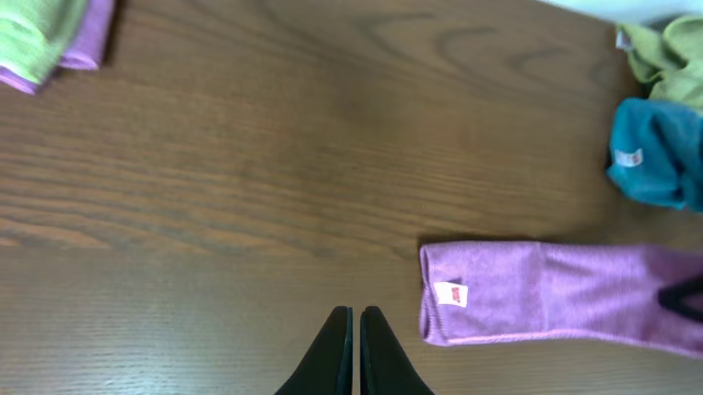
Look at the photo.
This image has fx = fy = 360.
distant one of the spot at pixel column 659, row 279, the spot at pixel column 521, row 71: the spot at pixel column 521, row 71
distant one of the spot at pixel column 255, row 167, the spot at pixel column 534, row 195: the spot at pixel column 534, row 195
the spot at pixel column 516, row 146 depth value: 0.421 metres
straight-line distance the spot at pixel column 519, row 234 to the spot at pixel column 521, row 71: 0.205 metres
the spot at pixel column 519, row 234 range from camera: 0.401 metres
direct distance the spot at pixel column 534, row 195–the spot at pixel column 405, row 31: 0.241 metres
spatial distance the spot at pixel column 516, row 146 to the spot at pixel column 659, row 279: 0.197 metres
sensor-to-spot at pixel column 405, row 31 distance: 0.400 metres
